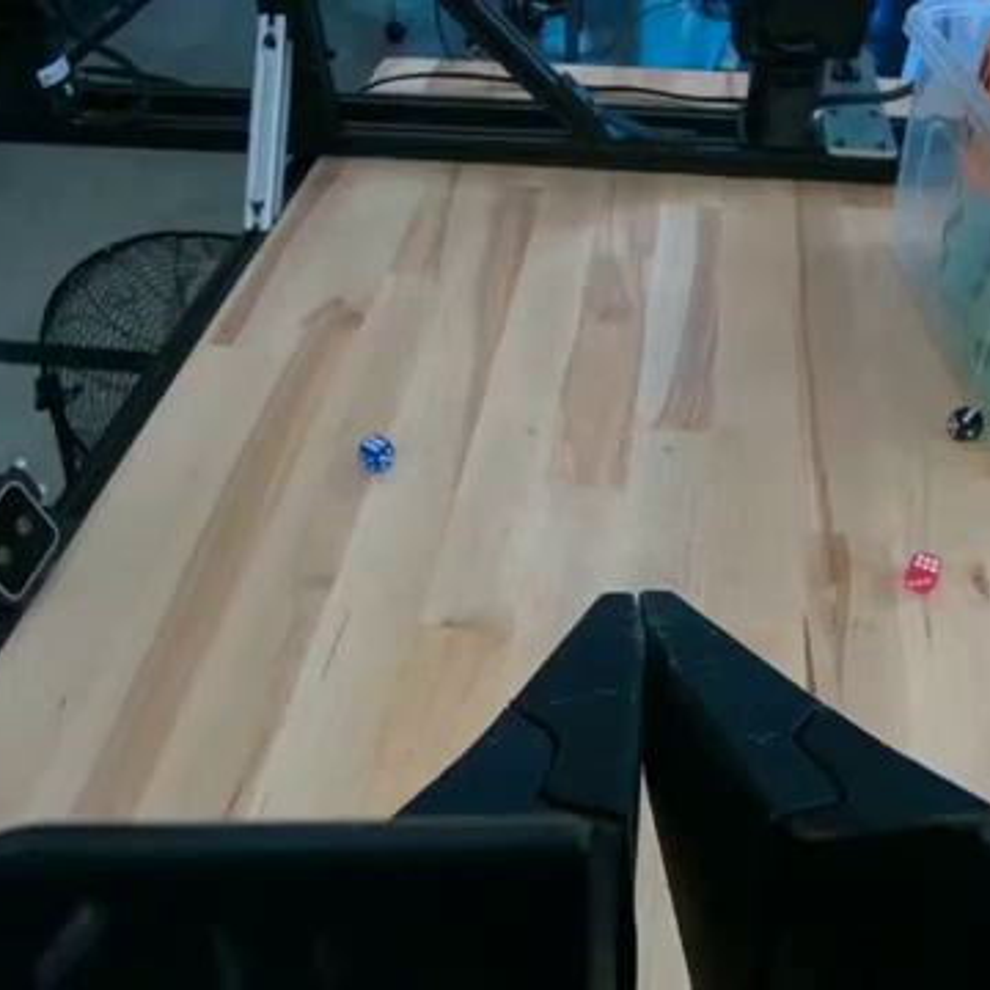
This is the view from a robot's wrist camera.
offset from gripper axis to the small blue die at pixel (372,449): 0.11 m to the left and 0.09 m down
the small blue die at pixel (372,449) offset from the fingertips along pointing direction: 0.36 m
